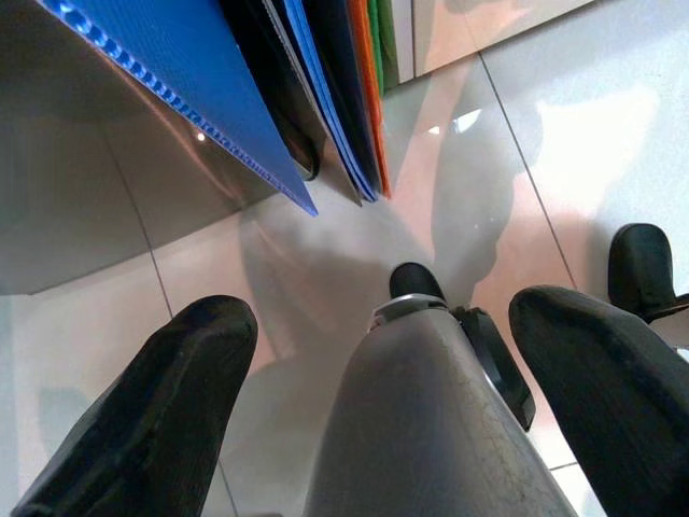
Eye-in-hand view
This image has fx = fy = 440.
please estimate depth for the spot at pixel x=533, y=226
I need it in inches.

22.8 inches

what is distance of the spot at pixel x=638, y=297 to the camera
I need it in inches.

20.8 inches

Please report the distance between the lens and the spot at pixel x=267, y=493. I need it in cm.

63.8 centimetres

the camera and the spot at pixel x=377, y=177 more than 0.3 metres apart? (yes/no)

yes

